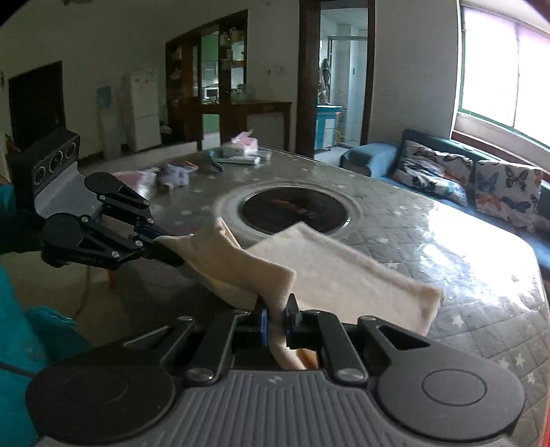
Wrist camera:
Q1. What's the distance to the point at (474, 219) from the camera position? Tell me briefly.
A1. About 54.6 centimetres.

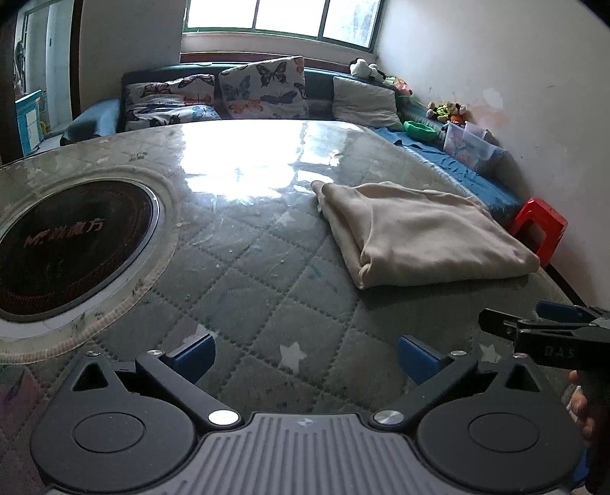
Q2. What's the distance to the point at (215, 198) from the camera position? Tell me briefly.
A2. About 29.5 centimetres.

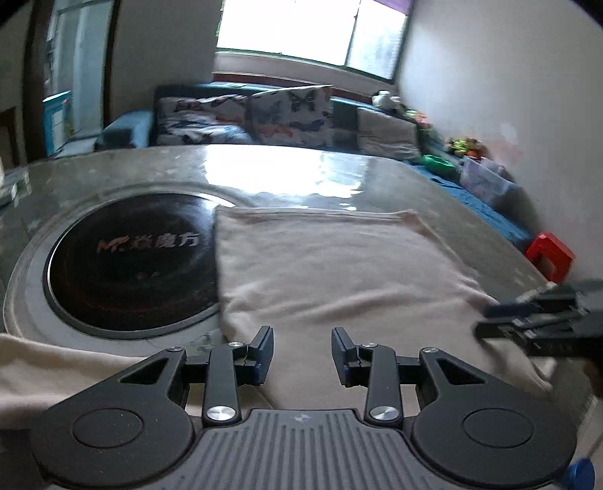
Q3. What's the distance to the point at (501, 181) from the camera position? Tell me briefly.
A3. About 152.7 centimetres.

